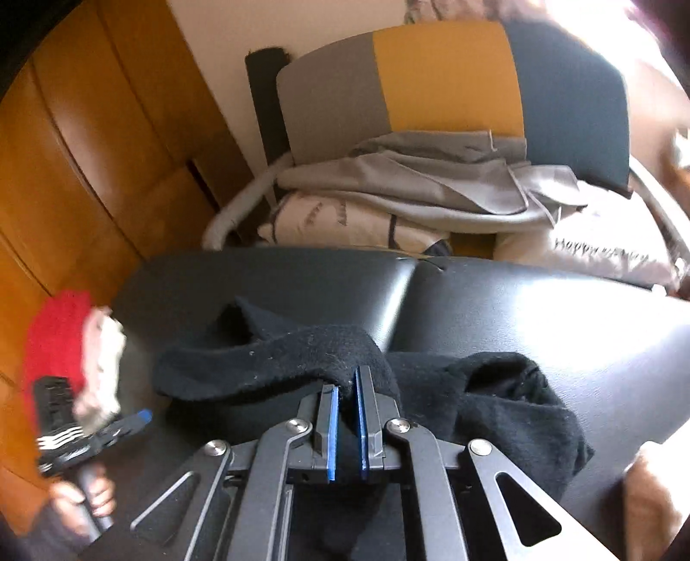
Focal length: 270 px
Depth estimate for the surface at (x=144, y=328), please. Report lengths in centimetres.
Estimated at 39.0 centimetres.
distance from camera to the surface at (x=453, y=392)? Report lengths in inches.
Maybe 6.3 inches.
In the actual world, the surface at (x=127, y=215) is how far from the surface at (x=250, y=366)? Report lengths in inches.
~41.3 inches
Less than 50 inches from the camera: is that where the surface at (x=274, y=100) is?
yes
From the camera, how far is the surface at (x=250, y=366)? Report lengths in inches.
That's 5.9 inches.
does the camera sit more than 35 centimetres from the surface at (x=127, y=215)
yes
